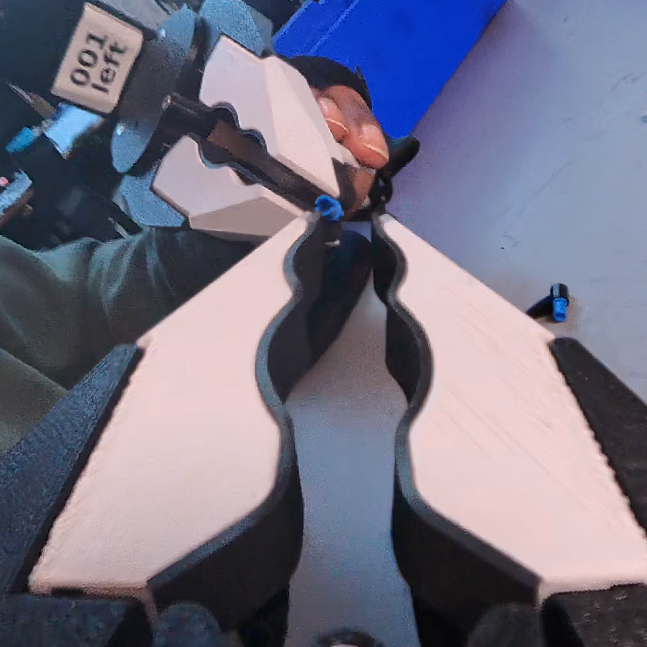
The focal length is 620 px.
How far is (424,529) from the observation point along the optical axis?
0.235ft

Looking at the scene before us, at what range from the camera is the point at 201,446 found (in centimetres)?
8.0

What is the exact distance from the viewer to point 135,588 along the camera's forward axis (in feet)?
0.216

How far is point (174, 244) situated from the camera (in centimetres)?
36.8

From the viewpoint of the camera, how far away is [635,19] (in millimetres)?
355
